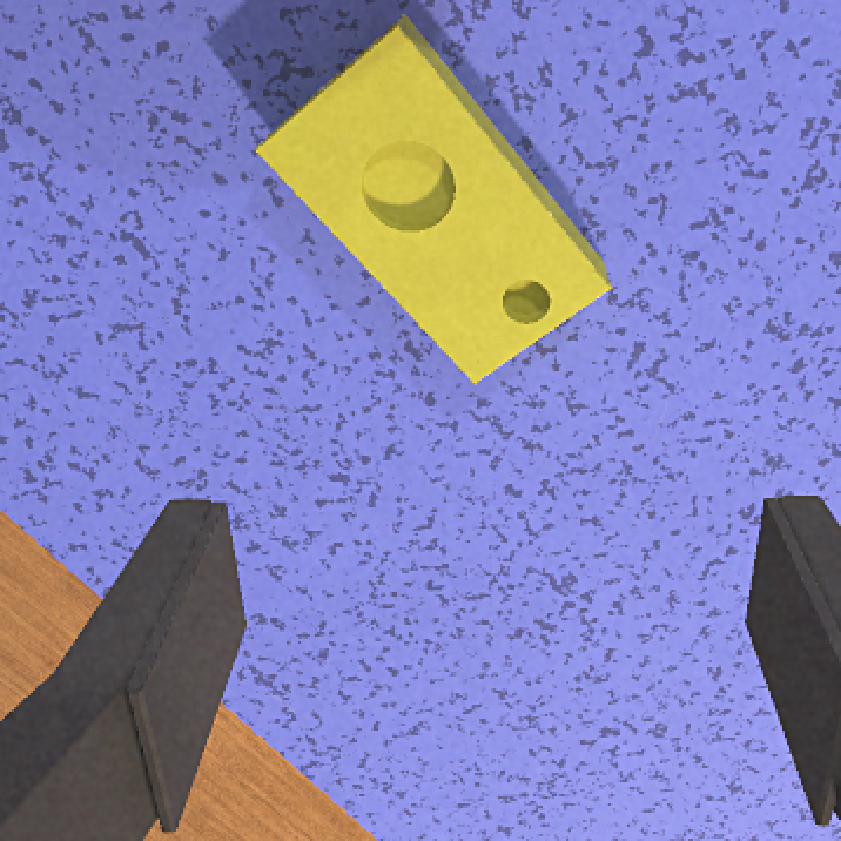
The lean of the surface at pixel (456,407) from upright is 90 degrees.
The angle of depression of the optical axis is 57 degrees.
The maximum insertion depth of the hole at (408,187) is 5 mm.
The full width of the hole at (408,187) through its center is 28 mm.
